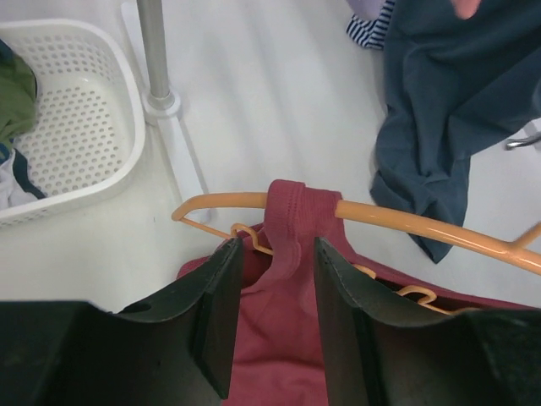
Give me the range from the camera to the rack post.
0.370 m.
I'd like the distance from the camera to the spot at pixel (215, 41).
0.551 m.
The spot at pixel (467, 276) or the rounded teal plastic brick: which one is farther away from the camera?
I can't tell, because I don't see any rounded teal plastic brick.
